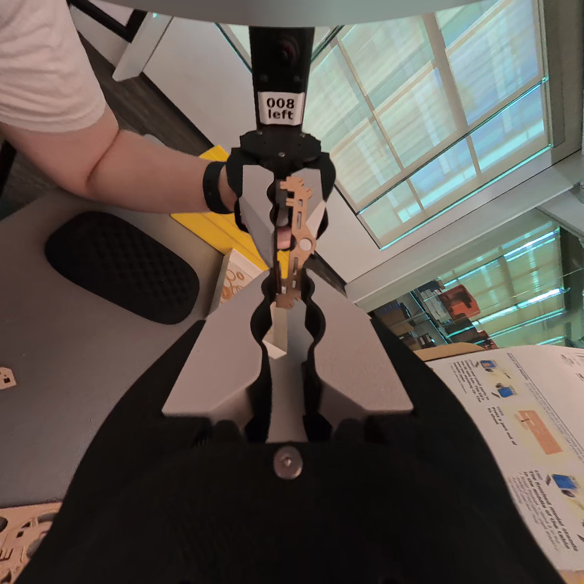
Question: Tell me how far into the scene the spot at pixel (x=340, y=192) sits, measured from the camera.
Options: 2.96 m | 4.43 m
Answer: 2.96 m

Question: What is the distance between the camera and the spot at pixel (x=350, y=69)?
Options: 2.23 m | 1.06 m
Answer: 2.23 m

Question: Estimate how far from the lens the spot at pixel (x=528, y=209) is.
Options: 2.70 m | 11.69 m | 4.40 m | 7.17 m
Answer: 2.70 m

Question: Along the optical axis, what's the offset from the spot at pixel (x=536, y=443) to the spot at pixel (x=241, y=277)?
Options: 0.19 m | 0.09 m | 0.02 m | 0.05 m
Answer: 0.19 m

